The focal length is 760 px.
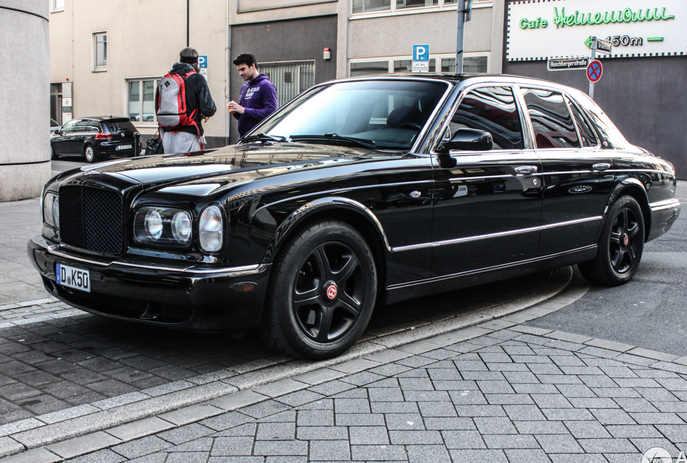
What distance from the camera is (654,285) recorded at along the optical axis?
6559mm

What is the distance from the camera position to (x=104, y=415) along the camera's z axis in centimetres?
337

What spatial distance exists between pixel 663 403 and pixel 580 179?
2531mm

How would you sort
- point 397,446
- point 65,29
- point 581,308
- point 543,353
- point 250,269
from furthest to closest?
point 65,29, point 581,308, point 543,353, point 250,269, point 397,446

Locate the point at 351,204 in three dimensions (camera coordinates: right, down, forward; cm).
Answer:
(4, -15, 419)

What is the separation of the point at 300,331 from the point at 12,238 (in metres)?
5.26

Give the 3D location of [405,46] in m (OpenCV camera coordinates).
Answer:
(1.94, -5.72, 23.47)

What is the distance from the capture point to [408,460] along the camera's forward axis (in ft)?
9.76

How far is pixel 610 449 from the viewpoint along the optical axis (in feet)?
10.2

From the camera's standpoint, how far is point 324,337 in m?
4.21

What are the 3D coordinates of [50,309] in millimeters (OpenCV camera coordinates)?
(-2028, 540, 5265)

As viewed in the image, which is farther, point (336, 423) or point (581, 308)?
point (581, 308)

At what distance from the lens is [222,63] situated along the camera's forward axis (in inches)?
1097

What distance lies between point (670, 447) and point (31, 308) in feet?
13.6

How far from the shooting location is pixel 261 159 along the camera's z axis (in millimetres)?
4387

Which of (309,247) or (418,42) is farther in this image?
(418,42)

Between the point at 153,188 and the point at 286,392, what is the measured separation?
1230 millimetres

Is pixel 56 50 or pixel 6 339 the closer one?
pixel 6 339

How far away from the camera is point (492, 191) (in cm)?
505

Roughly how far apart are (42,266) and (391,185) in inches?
81.9

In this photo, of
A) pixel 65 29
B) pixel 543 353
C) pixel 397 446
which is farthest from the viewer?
pixel 65 29

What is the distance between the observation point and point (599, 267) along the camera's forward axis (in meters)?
6.31

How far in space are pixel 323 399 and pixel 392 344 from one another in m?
1.03
